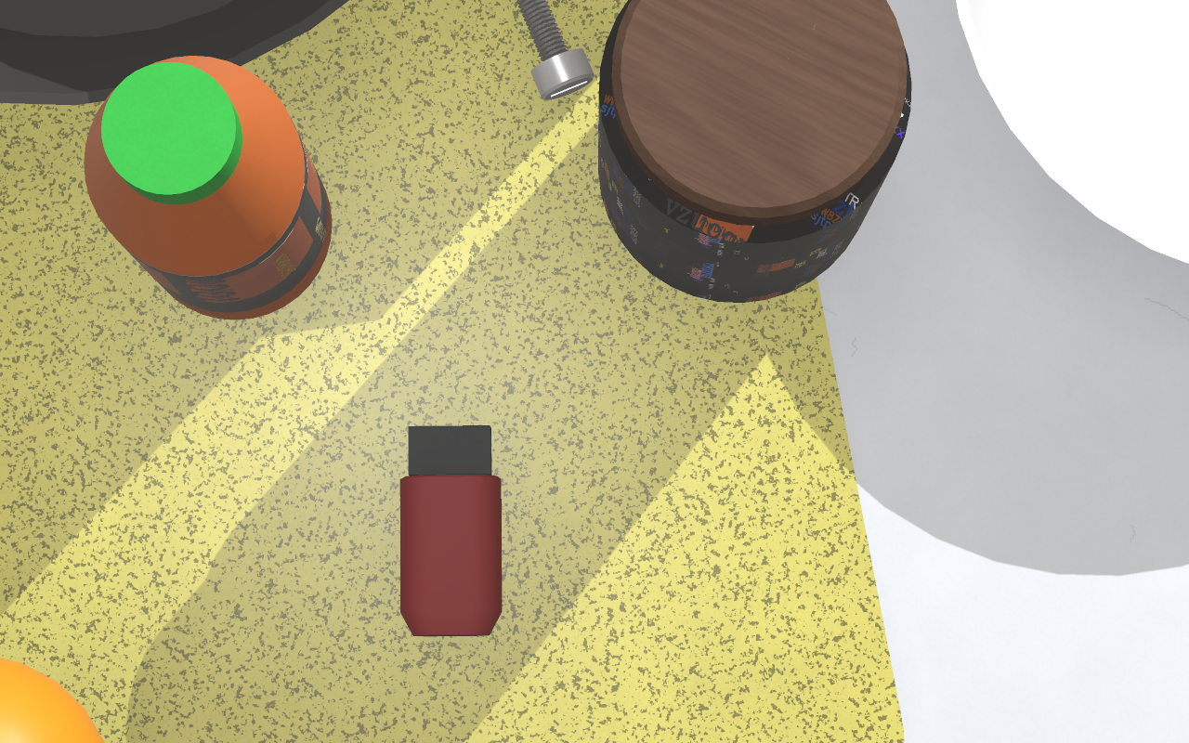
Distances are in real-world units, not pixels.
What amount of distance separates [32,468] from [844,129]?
0.247 meters

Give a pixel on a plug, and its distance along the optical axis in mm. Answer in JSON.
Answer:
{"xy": [450, 533], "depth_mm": 785}

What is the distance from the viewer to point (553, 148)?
0.813 m

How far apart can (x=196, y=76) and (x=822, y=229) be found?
5.80 inches

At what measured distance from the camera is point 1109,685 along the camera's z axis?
79.7cm

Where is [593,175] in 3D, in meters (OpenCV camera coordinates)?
(0.000, -0.052, 0.812)

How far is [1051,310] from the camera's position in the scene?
809 millimetres

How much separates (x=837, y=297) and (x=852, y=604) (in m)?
0.081

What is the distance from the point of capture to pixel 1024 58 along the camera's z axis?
31.06 inches

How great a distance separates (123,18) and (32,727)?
0.640ft

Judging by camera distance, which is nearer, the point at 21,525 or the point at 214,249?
the point at 214,249

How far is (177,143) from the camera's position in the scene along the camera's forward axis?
0.681m

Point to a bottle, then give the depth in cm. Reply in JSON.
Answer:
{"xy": [209, 187], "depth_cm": 68.6}

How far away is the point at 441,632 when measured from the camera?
30.86 inches

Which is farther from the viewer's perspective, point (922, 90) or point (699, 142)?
point (922, 90)

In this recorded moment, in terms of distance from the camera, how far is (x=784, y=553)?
800 mm

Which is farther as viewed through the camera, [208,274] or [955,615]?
[955,615]

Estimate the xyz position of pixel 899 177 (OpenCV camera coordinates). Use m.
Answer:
(0.081, -0.051, 0.813)

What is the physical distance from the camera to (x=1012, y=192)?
2.665 ft
